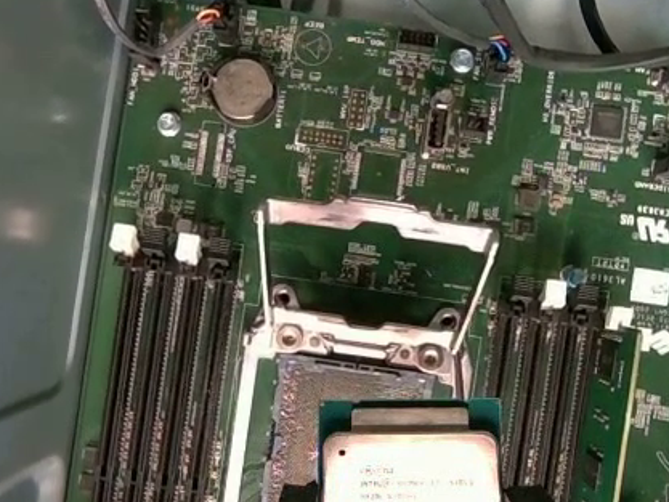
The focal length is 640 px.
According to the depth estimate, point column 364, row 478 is 14.7 cm from the camera.
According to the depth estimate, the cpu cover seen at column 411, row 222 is 21.0 cm from the camera.
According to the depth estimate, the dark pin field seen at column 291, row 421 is 20.9 cm from the camera.
